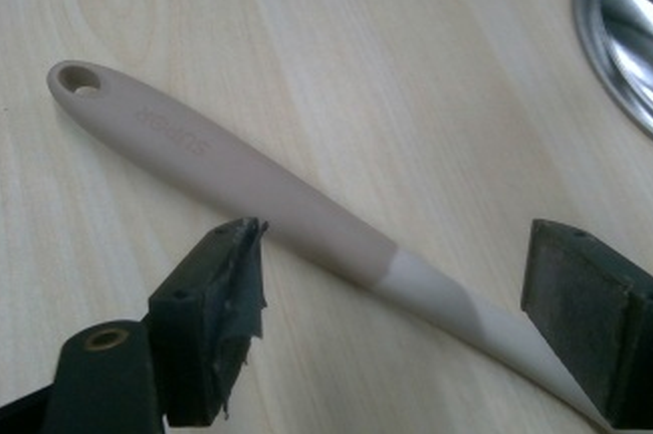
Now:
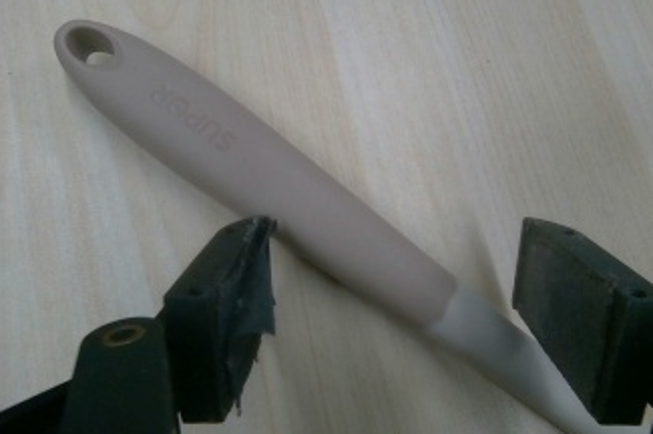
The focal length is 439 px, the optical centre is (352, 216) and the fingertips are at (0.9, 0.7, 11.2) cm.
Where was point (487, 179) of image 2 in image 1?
[418, 167]
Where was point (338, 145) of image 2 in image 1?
[293, 149]
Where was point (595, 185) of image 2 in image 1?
[505, 166]
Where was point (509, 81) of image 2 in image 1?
[428, 89]
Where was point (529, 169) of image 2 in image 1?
[451, 157]
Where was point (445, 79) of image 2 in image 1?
[377, 91]
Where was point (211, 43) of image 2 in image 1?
[180, 73]
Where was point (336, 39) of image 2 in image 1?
[285, 64]
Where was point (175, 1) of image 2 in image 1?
[147, 42]
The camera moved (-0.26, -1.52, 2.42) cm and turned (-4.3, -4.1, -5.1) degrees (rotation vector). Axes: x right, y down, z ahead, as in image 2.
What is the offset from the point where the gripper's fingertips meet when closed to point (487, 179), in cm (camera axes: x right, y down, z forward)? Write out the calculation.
In image 1: (418, 167)
Lens distortion: small
Corrected for the turn = (418, 167) rotated by (4.3, 4.1, 5.1) degrees = (457, 140)
Disparity in y = 140 - 179 = -39 px
Pixels from centre = 140 - 216 = -76 px
Depth = (focal length * move down - pixels from centre * move ahead) / disparity = (439 * (-1.52) - (-76) * 2.42) / (-39) = (-667.28 - (-183.92)) / (-39) = -483.36 / (-39) = 12.4 cm
Right of the camera = (x - centre x) * depth / focal length = (487 - 352) * 12.4 / 439 = 3.8 cm
Down from the camera = (y - centre y) * depth / focal length = (179 - 216) * 12.4 / 439 = -1.0 cm
Offset = (right, down, depth) - fingertips = (3.8, -1.0, 12.4) - (0.9, 0.7, 11.2) = (2.9, -1.7, 1.2) cm
Between the fingers? no
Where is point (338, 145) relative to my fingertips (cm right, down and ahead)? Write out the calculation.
In image 1: (293, 149)
Lens distortion: small
Corrected for the turn = (293, 149) rotated by (4.3, 4.1, 5.1) degrees = (332, 112)
Disparity in y = 112 - 145 = -33 px
Pixels from centre = 112 - 216 = -104 px
Depth = (focal length * move down - pixels from centre * move ahead) / disparity = (439 * (-1.52) - (-104) * 2.42) / (-33) = (-667.28 - (-251.68)) / (-33) = -415.6 / (-33) = 12.6 cm
Right of the camera = (x - centre x) * depth / focal length = (338 - 352) * 12.6 / 439 = -0.4 cm
Down from the camera = (y - centre y) * depth / focal length = (145 - 216) * 12.6 / 439 = -2.0 cm
Offset = (right, down, depth) - fingertips = (-0.4, -2.0, 12.6) - (0.9, 0.7, 11.2) = (-1.3, -2.7, 1.4) cm
Between the fingers? no
